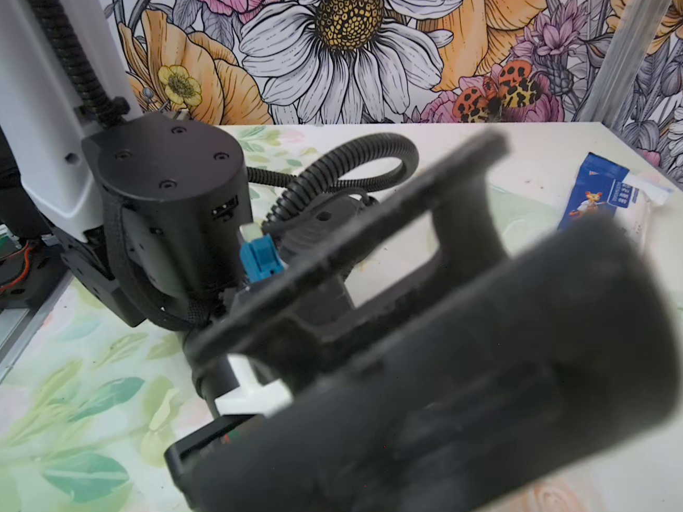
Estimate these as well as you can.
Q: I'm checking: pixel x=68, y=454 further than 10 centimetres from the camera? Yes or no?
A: yes
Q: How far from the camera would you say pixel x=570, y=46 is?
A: 55.3 centimetres
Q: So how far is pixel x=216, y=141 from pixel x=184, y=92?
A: 51.1 centimetres
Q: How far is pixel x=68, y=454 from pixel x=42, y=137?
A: 18.5 centimetres
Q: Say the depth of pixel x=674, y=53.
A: 48.0 centimetres
